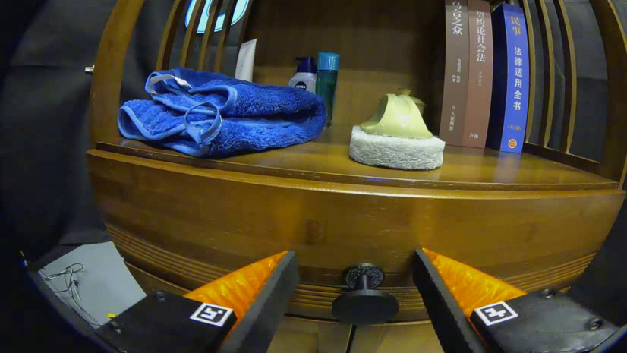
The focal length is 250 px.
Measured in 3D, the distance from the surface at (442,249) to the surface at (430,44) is 0.469 meters.
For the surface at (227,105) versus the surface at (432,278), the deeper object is the surface at (227,105).
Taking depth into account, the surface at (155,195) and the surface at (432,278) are 0.185 meters apart.
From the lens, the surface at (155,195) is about 0.156 meters away.
